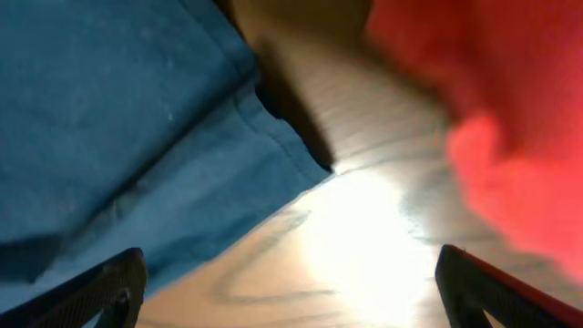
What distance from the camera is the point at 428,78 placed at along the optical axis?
0.451 ft

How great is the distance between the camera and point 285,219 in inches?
7.11

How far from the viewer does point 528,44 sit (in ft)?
0.387

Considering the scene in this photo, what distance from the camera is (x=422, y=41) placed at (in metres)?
0.131

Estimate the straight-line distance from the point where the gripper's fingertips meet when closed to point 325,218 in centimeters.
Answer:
8.2

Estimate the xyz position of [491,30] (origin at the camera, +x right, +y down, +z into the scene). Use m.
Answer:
(0.083, -0.055, 0.121)

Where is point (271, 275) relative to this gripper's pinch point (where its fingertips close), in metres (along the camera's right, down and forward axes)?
(-0.012, 0.040, 0.102)

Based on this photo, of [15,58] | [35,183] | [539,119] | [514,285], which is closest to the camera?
[514,285]

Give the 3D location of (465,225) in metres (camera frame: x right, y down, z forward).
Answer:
(0.094, 0.033, 0.156)

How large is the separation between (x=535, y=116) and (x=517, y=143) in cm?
1.3

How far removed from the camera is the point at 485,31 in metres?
0.121

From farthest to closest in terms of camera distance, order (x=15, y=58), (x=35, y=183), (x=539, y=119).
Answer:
1. (x=35, y=183)
2. (x=15, y=58)
3. (x=539, y=119)

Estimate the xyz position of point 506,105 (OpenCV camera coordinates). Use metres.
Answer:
(0.096, -0.025, 0.129)

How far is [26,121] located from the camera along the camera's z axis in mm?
200

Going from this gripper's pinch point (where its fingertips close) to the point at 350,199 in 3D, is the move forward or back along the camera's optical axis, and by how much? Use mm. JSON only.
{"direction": "forward", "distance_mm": 72}

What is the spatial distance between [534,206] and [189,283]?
0.217 metres

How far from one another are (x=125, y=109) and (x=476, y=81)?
0.630 ft

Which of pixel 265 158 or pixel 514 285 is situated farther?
pixel 265 158

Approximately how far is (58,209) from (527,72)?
0.301 m

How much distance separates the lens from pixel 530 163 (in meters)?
0.133

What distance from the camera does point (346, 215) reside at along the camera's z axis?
6.70 inches

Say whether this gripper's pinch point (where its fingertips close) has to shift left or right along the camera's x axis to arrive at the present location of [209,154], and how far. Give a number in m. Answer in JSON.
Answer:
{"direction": "left", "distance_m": 0.046}

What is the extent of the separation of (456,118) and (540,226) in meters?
0.068

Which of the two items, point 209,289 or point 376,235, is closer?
point 376,235

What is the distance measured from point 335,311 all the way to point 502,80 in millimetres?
162

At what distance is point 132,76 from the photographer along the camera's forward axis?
173 mm
